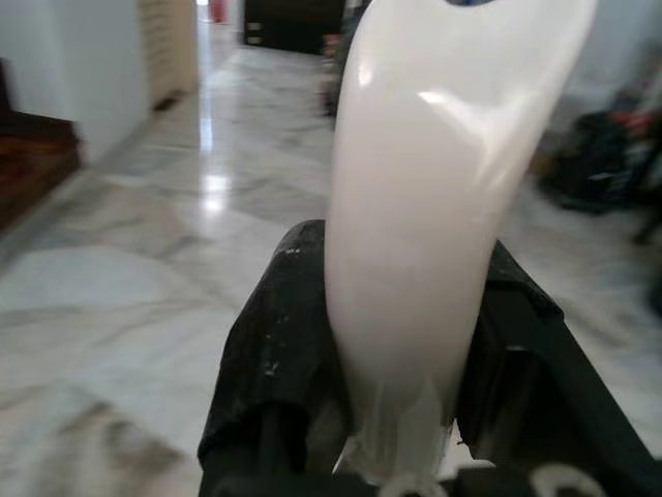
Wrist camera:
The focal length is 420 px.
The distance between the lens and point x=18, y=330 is 94 centimetres.
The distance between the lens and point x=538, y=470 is 8 centimetres.
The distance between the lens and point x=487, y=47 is 8 centimetres.
